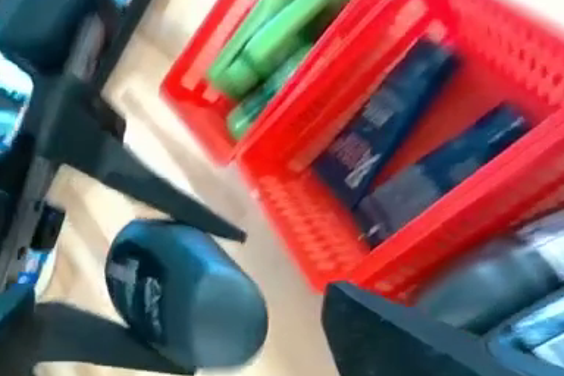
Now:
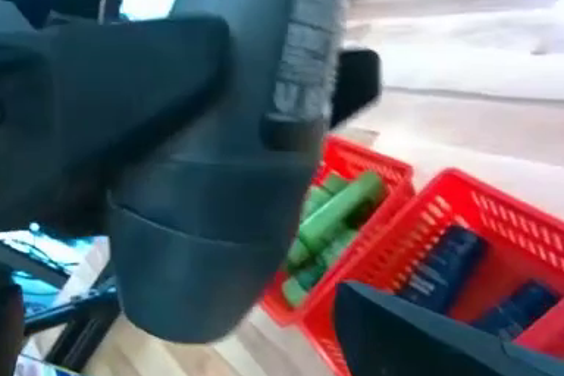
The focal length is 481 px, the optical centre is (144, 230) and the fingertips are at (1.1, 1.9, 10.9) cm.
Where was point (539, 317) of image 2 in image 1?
[500, 153]
